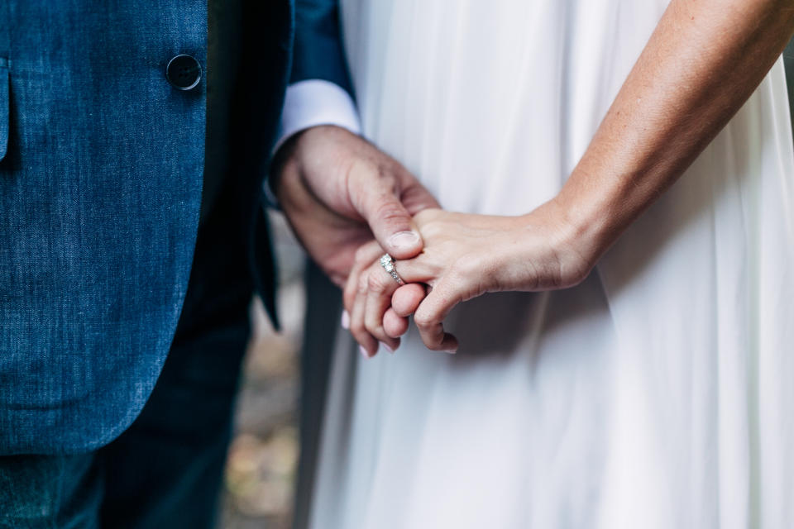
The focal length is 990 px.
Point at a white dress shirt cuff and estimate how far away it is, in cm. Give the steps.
Location: (314, 112)
Edge pixels: (265, 193), (339, 86)
Apparent size = √((339 - 265)² + (193 - 86)²) = 130 px
Physical size ≈ 8.5 cm
Depth = focal length · physical size / apparent size = 990 · 8.5 / 130 = 64.7 cm
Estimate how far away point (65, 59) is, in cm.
51.6
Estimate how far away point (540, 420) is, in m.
0.54
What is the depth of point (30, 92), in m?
0.51
